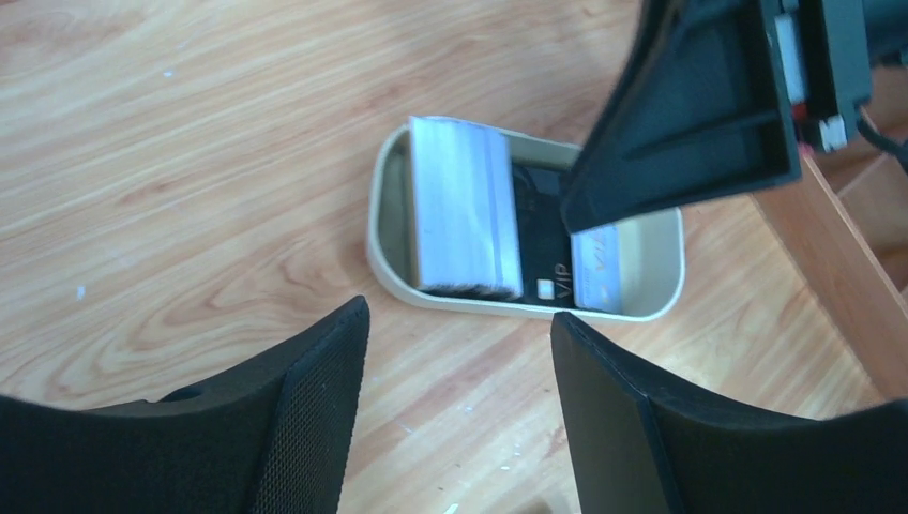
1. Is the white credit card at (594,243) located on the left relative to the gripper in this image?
No.
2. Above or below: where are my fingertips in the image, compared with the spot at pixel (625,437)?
Above.
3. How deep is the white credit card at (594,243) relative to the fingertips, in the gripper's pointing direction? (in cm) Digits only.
11.4
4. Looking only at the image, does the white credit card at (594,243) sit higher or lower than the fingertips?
Higher.
